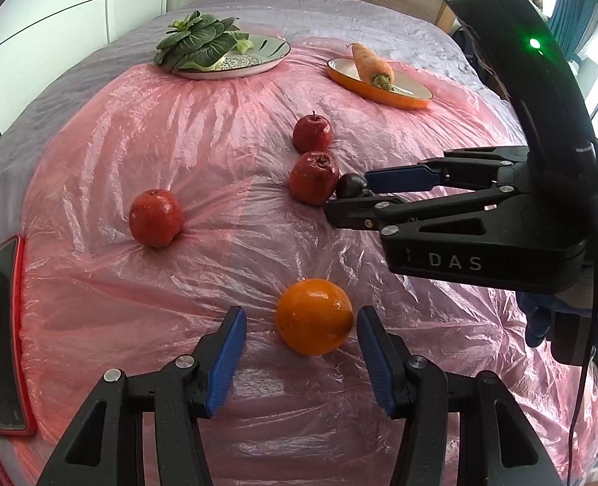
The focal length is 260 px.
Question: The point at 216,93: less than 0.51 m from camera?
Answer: Yes.

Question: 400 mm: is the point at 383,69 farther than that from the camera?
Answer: No.

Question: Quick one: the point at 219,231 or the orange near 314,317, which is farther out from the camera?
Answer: The point at 219,231.

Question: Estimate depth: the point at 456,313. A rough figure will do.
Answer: 14 cm.

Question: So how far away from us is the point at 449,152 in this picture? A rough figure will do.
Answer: 15 cm.

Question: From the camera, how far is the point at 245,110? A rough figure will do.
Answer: 21 cm.

